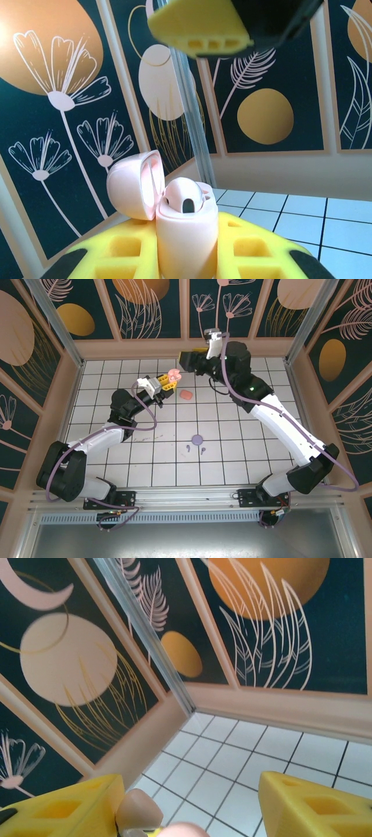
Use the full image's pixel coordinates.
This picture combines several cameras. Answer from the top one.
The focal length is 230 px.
Input: Tell me the distance from the viewpoint to the pink case near 186,232.
Output: Looks like 2.5 in.
Input: Find the depth of the point at 177,149.
Output: Roughly 31.6 in from the viewpoint.
Input: From this vantage point, how far off is the point at 182,125?
Output: It's roughly 32.8 in from the lens.
Input: Please determine whether the point at 199,234 is closer to the camera than the point at 315,162.
Output: Yes
Input: Give me the range from the camera to the point at 146,140.
Output: I'd estimate 27.0 in.
Input: How far from the camera would you say the point at 80,149 is?
Output: Depth: 20.6 in.
Input: In this picture, how far from the camera is the point at 156,32?
Output: Its depth is about 5.6 in.
